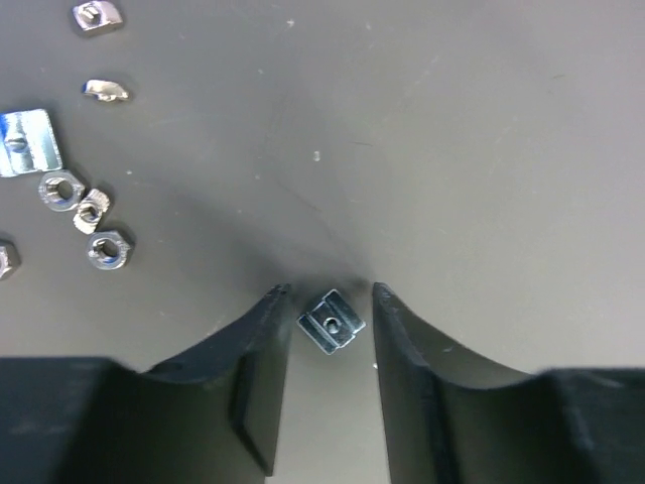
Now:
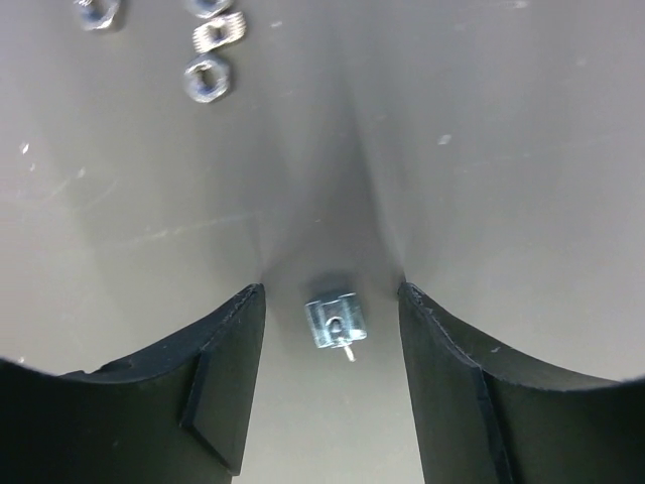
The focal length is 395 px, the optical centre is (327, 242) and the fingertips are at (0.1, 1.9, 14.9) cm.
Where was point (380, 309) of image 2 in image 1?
[364, 308]
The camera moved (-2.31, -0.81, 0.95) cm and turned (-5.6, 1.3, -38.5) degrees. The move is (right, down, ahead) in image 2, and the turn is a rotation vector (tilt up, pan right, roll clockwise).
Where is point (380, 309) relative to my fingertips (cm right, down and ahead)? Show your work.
Same point in image 1: (364, 308)
Lens distortion: small
Without the rotation = (364, 308) rotated by (5.6, -1.3, 38.5) degrees = (319, 277)
Disparity in x = 319 - 380 = -61 px
Pixels from centre = 319 - 327 = -8 px
Depth = (focal length * move right - pixels from centre * move ahead) / disparity = (395 * (-2.31) - (-8) * 0.95) / (-61) = (-912.45 - (-7.6)) / (-61) = -904.85 / (-61) = 14.8 cm
Right of the camera = (x - centre x) * depth / focal length = (380 - 327) * 14.8 / 395 = 2.0 cm
Down from the camera = (y - centre y) * depth / focal length = (309 - 242) * 14.8 / 395 = 2.5 cm
From the fingertips = (right, down, depth) - fingertips = (2.0, 2.5, 14.8) - (0.1, 1.9, 14.9) = (1.9, 0.6, -0.1) cm
Between the fingers? yes
